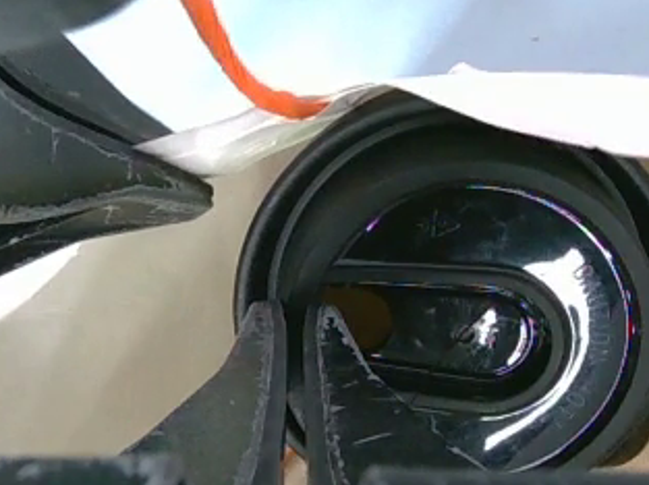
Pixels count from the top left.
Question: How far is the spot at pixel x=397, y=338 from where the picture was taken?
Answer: Approximately 15.8 centimeters

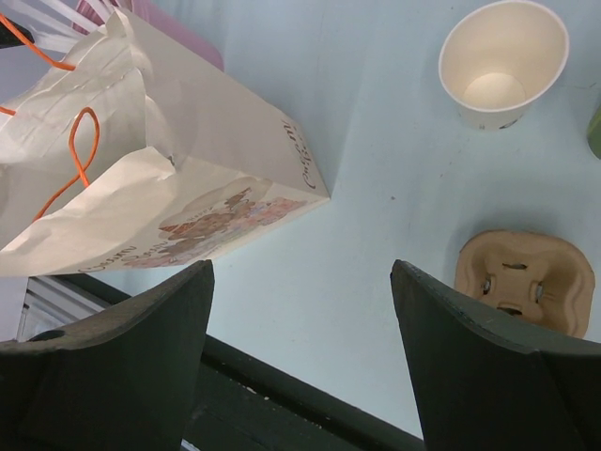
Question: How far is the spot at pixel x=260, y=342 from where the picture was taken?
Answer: Approximately 49.0 centimeters

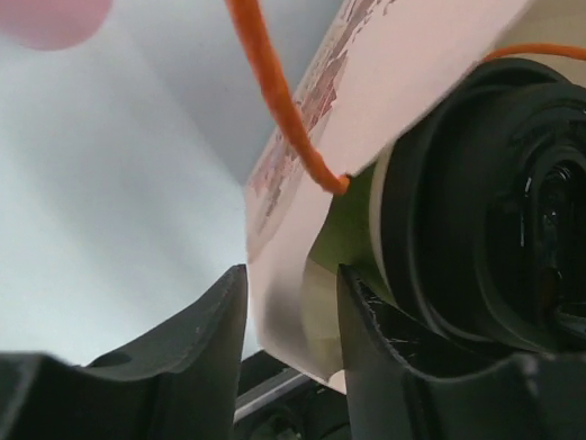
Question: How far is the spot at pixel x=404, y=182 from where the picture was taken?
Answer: Approximately 11.4 centimeters

